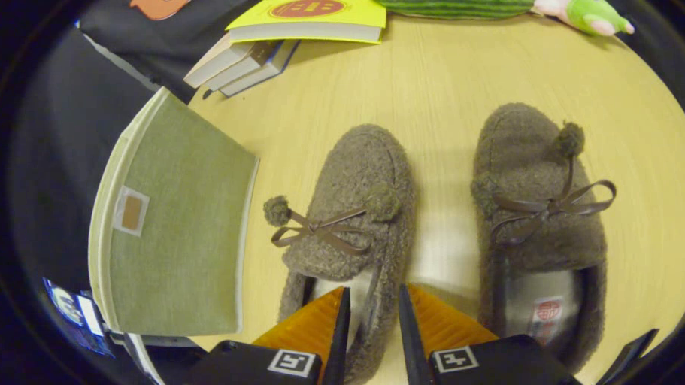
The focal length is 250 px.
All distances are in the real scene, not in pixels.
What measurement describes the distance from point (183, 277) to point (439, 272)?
0.240 m

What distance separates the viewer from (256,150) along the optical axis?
0.344 metres

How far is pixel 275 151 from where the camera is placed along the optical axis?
0.322 meters

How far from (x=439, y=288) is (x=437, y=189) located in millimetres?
96

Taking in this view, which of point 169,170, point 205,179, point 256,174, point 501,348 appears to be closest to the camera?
point 501,348

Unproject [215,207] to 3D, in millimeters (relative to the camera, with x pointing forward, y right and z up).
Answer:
(253, -144, -18)

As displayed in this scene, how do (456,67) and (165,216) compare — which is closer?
(165,216)

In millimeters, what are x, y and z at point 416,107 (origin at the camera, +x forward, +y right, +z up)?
(247, 79, 107)

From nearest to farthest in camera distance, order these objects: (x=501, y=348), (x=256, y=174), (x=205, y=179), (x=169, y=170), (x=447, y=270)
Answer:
1. (x=501, y=348)
2. (x=447, y=270)
3. (x=169, y=170)
4. (x=205, y=179)
5. (x=256, y=174)

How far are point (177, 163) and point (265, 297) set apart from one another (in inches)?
7.33

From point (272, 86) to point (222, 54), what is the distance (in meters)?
0.129

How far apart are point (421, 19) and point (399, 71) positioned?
20.7cm

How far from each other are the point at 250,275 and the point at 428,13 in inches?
21.10

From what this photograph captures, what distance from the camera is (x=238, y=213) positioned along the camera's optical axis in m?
0.285

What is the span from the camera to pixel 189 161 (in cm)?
22.1

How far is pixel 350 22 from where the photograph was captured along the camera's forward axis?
29.9cm

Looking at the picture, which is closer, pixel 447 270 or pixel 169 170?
pixel 447 270

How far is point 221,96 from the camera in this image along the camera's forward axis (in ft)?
1.708

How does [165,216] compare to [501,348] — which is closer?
[501,348]

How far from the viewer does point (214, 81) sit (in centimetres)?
42.0

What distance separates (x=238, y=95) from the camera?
469 millimetres

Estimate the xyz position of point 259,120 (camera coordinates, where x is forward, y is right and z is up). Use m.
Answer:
(0.375, -0.138, 0.134)

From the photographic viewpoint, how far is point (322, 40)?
0.431 metres
